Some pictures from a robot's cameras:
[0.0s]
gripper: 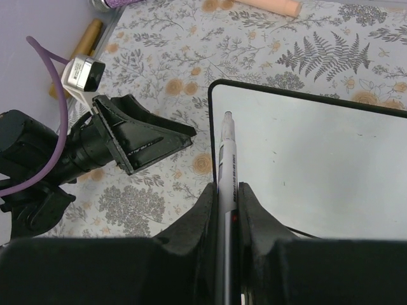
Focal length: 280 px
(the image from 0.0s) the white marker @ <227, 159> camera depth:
14.7 cm.
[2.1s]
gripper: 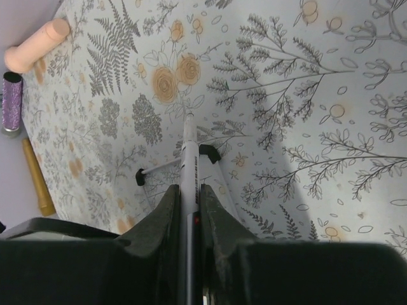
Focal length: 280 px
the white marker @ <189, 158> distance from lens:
14.7 cm.
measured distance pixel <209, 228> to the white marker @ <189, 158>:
6.5 cm.
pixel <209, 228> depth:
8.6 cm.
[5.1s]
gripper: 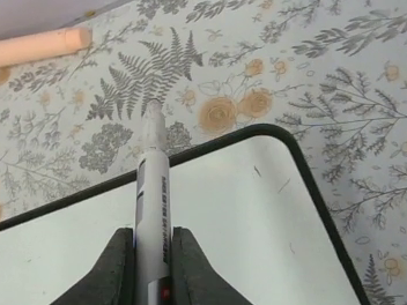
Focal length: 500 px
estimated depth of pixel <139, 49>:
58.0 cm.
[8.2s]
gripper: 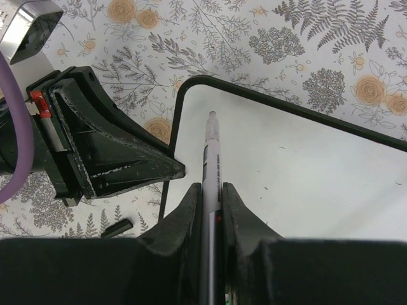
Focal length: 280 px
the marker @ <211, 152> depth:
15.0 cm.
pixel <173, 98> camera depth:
37.2 cm.
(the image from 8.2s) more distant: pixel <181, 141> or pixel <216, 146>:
Pixel <181, 141>.
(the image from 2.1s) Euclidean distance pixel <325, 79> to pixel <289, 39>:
3.9 cm.
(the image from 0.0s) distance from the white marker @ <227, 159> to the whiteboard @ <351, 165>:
20.6 cm.
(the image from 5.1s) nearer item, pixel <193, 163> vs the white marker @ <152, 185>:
The white marker @ <152, 185>.
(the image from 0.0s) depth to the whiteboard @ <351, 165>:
28.7 cm.
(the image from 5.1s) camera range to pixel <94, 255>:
34.3 cm.
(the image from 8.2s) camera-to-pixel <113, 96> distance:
37.8 cm.
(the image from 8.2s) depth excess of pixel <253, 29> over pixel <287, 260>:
34.3 cm.
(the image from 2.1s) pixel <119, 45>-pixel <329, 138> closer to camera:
Pixel <329, 138>.
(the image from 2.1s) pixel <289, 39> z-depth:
19.5 cm.
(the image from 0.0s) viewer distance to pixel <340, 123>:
26.9 cm.
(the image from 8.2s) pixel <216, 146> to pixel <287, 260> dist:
12.4 cm.
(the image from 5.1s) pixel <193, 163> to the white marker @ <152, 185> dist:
15.4 cm.
